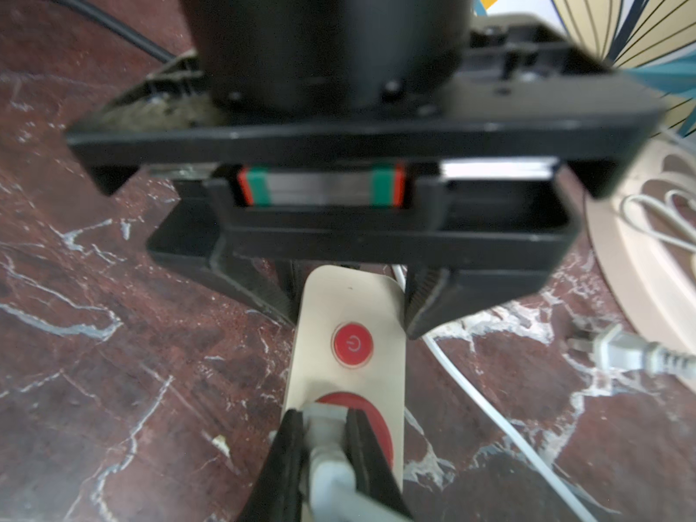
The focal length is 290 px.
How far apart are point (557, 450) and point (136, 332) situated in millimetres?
227

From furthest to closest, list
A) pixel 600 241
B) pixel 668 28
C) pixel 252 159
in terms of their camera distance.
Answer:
pixel 668 28 > pixel 600 241 > pixel 252 159

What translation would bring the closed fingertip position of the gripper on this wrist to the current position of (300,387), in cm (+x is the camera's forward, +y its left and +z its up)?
(1.7, 1.1, 0.4)

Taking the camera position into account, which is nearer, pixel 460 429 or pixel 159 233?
pixel 159 233

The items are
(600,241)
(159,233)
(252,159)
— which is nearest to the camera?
(252,159)

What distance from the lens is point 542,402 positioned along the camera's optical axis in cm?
18.2

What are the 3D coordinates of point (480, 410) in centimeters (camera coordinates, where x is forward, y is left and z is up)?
(16.7, -7.1, -7.6)

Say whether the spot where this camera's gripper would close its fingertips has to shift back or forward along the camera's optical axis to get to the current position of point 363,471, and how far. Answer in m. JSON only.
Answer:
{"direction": "back", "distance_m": 0.029}

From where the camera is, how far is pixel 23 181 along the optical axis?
0.410ft

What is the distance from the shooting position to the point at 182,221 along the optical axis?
78 mm

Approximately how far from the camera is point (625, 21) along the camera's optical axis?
0.302m

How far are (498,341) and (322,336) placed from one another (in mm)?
122

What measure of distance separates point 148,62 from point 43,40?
54mm

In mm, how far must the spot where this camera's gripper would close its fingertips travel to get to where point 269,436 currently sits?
47

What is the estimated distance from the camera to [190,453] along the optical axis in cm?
11.5

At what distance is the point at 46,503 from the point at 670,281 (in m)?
0.355

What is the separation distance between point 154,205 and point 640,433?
312 millimetres

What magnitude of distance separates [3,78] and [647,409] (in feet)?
1.372

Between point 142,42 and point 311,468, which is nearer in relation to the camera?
point 311,468

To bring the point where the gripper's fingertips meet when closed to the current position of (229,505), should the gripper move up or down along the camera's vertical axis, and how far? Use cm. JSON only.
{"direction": "down", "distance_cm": 4.1}

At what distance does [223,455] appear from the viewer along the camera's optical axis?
119 millimetres

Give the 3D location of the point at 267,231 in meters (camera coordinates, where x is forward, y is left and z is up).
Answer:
(0.060, 0.017, 0.006)

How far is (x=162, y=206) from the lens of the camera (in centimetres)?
14.4

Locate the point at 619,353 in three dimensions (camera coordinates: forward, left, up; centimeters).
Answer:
(17.7, -15.1, -4.8)

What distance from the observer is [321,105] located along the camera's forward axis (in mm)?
48

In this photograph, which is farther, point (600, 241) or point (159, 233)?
point (600, 241)

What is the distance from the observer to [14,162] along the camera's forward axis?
126 millimetres
